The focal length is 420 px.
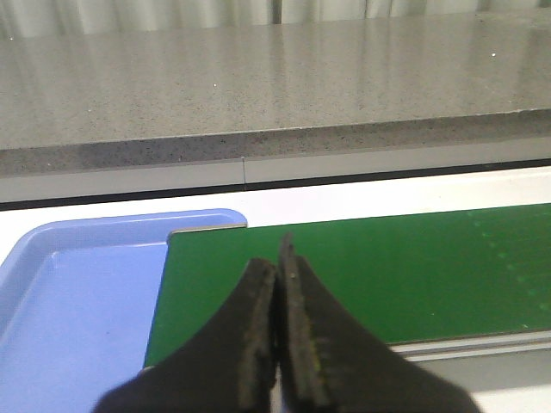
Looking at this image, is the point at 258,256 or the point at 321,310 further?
the point at 258,256

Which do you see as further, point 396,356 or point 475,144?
point 475,144

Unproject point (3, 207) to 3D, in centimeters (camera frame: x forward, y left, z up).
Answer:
(58.3, 37.2, -2.5)

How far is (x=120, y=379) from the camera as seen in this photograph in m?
0.363

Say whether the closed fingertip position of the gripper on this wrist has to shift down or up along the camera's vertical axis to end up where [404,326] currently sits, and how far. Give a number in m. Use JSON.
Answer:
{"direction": "down", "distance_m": 0.070}

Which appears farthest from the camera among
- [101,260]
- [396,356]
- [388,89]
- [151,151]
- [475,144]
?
[388,89]

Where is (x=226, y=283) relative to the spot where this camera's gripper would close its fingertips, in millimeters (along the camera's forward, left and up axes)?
(247, 42, -48)

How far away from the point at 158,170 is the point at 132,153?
0.140 feet

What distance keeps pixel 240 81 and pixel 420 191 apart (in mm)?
340

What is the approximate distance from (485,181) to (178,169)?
42.6 cm

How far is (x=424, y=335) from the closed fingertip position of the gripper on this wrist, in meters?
0.236

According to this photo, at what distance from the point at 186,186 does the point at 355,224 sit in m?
0.272

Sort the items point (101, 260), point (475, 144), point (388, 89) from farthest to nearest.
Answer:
point (388, 89), point (475, 144), point (101, 260)

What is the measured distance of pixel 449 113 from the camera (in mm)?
569

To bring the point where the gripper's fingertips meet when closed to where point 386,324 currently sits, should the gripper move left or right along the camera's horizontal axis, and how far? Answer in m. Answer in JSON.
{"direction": "right", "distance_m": 0.083}

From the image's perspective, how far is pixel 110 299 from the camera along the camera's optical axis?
44.0 cm

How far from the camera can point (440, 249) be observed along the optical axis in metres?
0.387

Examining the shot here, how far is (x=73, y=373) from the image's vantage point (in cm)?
37.0

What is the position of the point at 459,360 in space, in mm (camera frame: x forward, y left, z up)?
(329, -141, -132)

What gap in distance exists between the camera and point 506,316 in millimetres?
324

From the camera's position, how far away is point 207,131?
553 mm

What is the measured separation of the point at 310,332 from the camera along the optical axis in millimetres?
75

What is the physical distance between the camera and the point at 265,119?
580 millimetres

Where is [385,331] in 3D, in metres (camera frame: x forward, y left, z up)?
(0.316, -0.081, -0.106)

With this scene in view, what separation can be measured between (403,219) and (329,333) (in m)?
0.369

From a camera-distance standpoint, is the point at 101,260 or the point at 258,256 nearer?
the point at 258,256

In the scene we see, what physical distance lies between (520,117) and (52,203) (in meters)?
0.644
